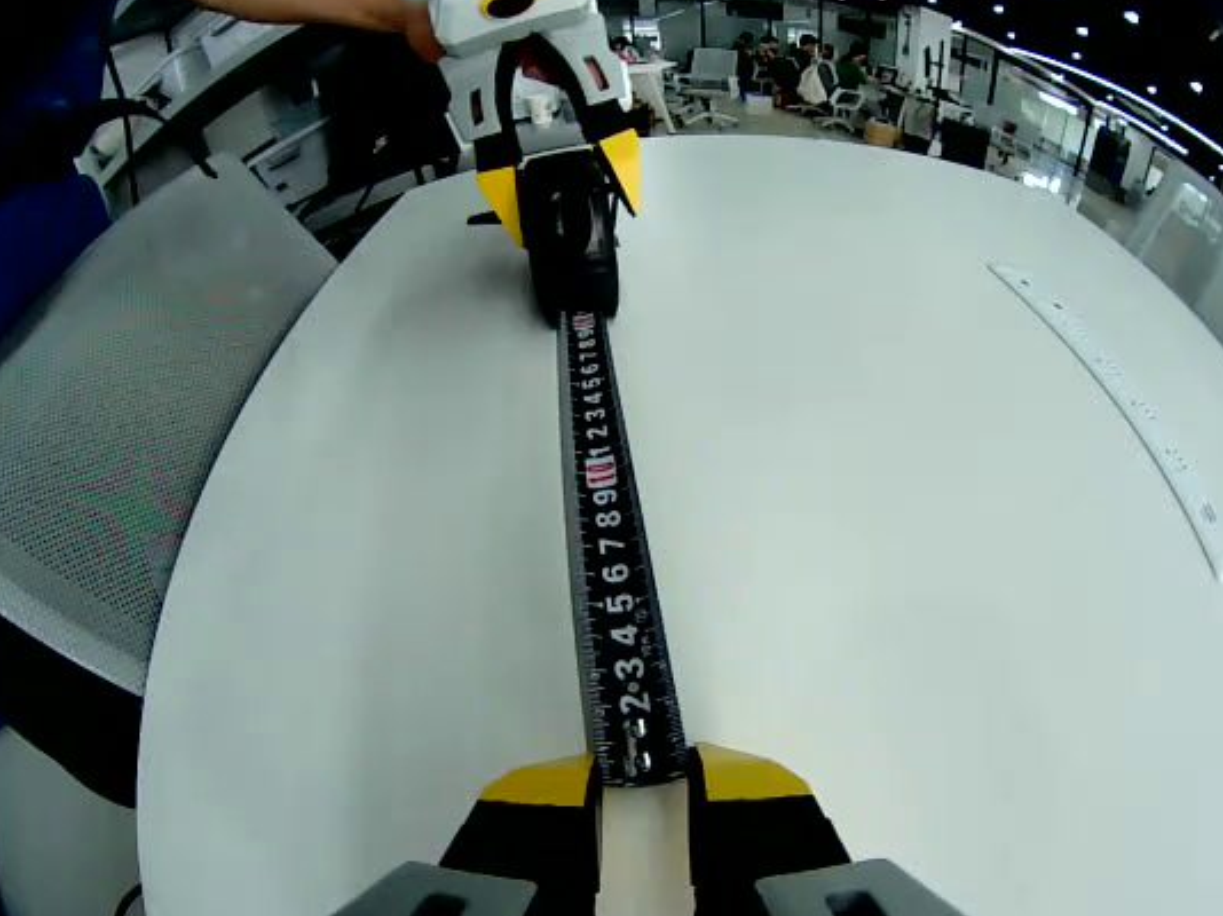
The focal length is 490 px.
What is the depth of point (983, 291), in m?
0.253
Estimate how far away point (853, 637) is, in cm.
14.0
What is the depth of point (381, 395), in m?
0.230
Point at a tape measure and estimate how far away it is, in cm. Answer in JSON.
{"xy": [628, 697], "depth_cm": 11.8}
